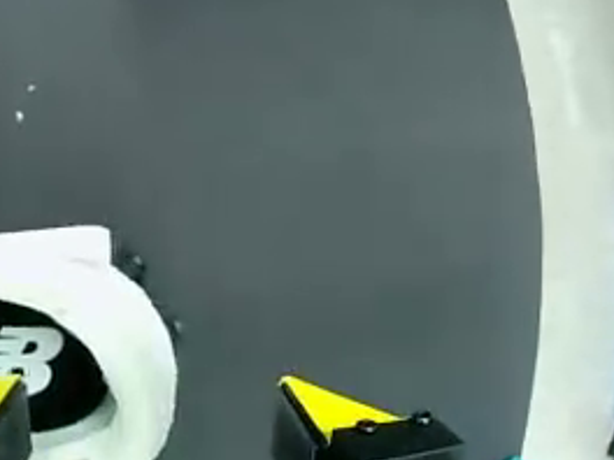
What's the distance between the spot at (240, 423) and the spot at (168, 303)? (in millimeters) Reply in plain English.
The 3D distance between the spot at (240, 423) and the spot at (168, 303) comes to 81 millimetres.

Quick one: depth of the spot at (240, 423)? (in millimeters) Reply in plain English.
The distance between the lens and the spot at (240, 423) is 252 millimetres.

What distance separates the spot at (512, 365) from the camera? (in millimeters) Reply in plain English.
From the lens, the spot at (512, 365) is about 360 millimetres away.

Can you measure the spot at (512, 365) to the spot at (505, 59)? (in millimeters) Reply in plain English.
The straight-line distance between the spot at (512, 365) and the spot at (505, 59) is 232 millimetres.

